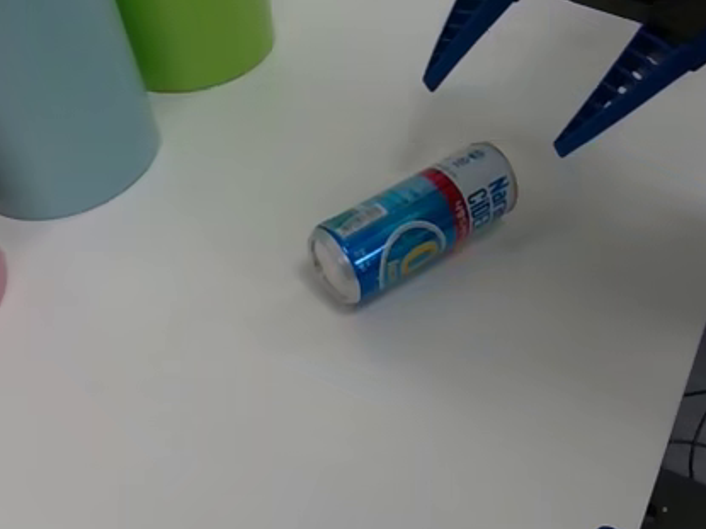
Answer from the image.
Give the true size of the can along its longest axis.

138 millimeters

Please work out how wide the can is.

50 millimeters

How far away does the can sit from the point where this was shot?

392 millimeters

